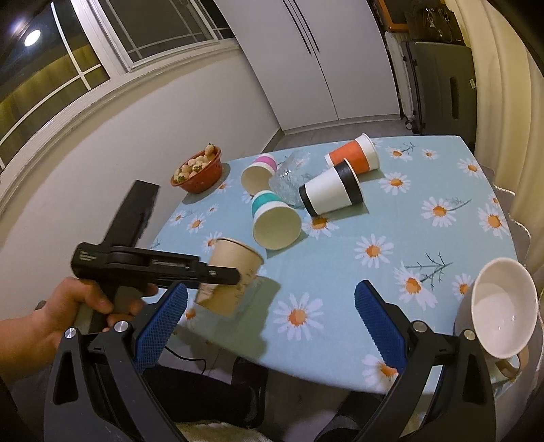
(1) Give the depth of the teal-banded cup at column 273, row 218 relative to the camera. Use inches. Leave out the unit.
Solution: 11.7
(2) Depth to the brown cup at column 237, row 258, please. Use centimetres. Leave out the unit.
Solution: 23.9
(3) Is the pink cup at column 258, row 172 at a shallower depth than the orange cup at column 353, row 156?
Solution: nope
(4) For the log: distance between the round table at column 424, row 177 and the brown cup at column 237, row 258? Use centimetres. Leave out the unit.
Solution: 34.7
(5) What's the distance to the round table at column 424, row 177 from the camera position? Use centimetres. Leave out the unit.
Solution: 29.3
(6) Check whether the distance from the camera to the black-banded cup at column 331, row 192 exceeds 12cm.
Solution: yep
